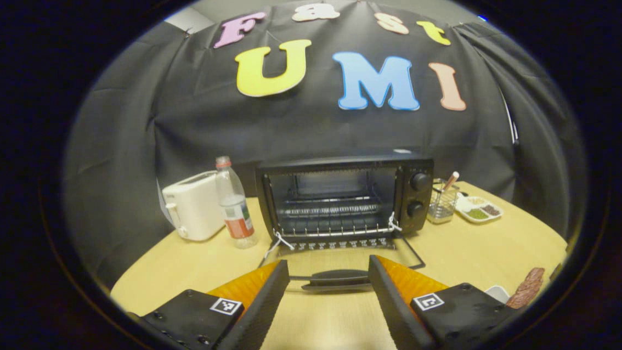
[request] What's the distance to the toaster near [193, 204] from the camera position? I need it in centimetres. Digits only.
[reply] 37.2
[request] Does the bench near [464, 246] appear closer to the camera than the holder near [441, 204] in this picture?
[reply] yep
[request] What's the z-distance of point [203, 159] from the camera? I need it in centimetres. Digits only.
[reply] 70.1
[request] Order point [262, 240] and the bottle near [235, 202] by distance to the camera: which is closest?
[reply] bottle near [235, 202]
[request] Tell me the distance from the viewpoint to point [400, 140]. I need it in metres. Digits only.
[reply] 0.655
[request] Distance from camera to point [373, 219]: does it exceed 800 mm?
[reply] nope
